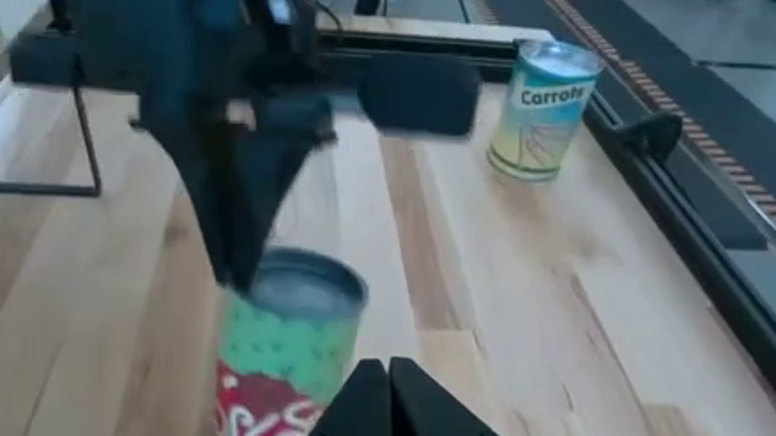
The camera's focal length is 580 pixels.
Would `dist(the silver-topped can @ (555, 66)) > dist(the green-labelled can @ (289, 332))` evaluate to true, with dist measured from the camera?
yes
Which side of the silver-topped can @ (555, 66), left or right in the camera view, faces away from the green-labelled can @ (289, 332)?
right
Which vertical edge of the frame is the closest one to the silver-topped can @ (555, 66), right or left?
right
